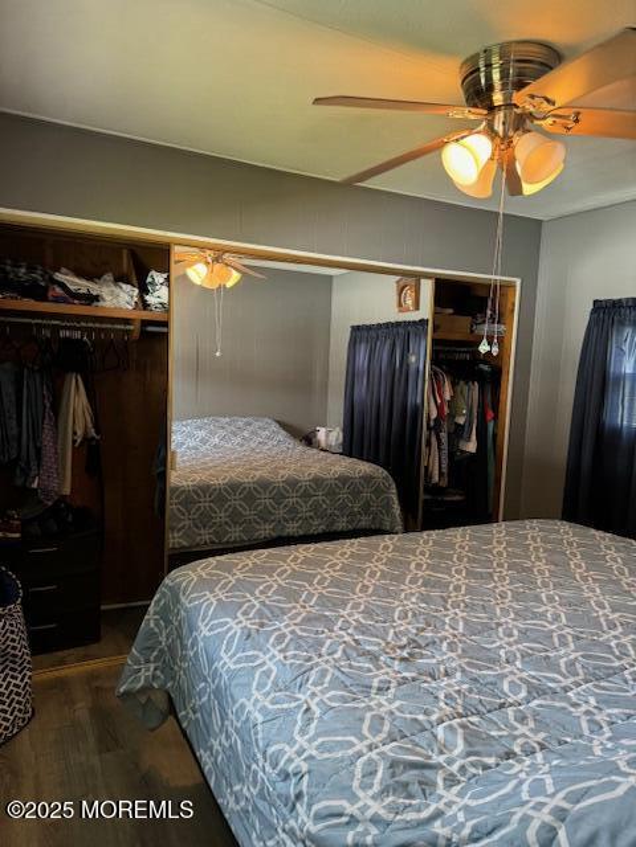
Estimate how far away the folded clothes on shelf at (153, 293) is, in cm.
295.5
